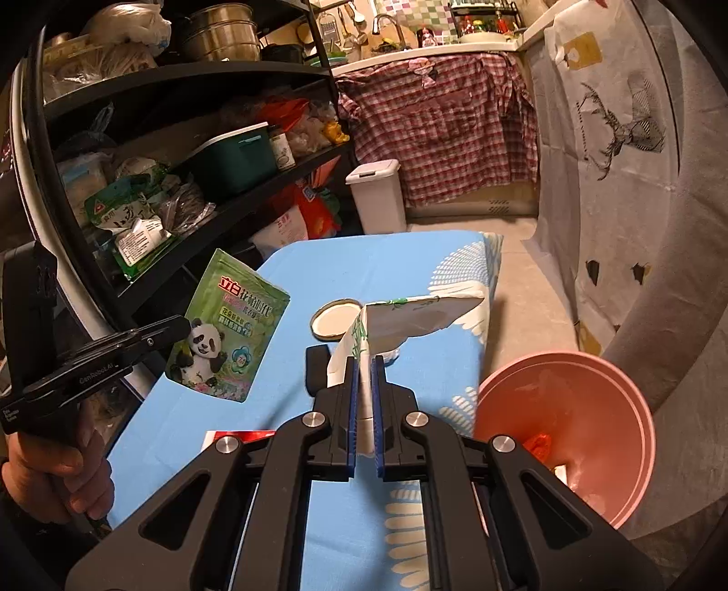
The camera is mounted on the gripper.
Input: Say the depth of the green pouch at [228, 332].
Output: 22.4 cm
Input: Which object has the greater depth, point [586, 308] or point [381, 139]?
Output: point [381, 139]
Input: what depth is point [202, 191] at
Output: 58.9 cm
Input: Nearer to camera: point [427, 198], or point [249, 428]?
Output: point [249, 428]
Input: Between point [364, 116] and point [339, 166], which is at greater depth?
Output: point [339, 166]
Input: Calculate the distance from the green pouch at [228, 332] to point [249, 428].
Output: 12.9 cm
